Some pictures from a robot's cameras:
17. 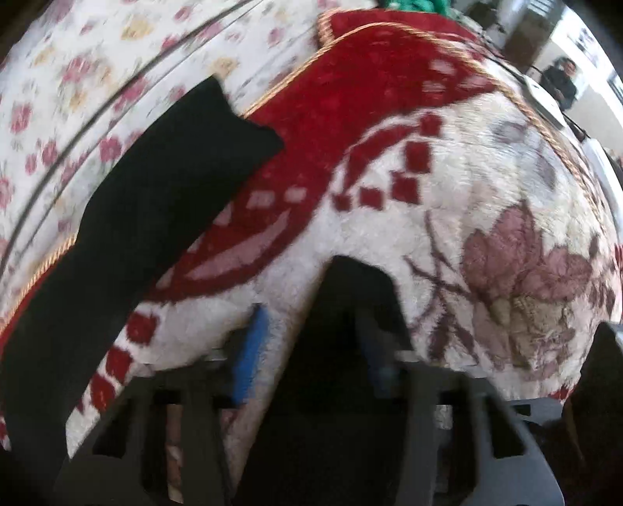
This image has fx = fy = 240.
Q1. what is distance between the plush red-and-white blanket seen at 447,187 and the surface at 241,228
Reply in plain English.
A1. Taking depth into account, the plush red-and-white blanket seen at 447,187 and the surface at 241,228 are 16.2 cm apart.

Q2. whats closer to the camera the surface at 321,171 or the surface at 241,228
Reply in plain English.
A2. Between the surface at 321,171 and the surface at 241,228, the one more in the foreground is the surface at 241,228.

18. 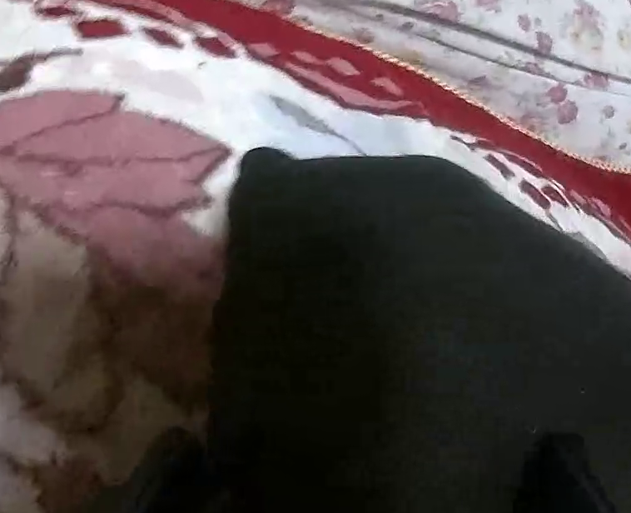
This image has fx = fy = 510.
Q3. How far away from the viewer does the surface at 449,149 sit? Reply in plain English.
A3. The surface at 449,149 has a depth from the camera of 28.2 cm.

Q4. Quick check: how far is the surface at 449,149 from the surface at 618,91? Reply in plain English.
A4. The distance from the surface at 449,149 to the surface at 618,91 is 29.4 cm.

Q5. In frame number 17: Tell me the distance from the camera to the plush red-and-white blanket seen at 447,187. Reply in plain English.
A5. The plush red-and-white blanket seen at 447,187 is at a depth of 16.5 cm.

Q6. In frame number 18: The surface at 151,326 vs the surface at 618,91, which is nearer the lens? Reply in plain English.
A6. In the depth comparison of the surface at 151,326 and the surface at 618,91, the closer one is the surface at 151,326.

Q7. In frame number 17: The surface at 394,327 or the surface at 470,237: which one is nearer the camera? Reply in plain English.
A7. Of the surface at 394,327 and the surface at 470,237, the shallower in depth is the surface at 394,327.

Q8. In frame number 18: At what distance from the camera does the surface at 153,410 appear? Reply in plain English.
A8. Along the camera's viewing axis, the surface at 153,410 is 11.4 cm out.

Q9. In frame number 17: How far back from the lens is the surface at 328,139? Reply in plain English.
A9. The surface at 328,139 lies at roughly 19.9 cm from the camera.

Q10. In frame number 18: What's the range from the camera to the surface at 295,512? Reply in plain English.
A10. As far as I can tell, the surface at 295,512 is 9.5 cm from the camera.

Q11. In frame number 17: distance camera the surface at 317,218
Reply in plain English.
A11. The distance between the lens and the surface at 317,218 is 16.7 cm.

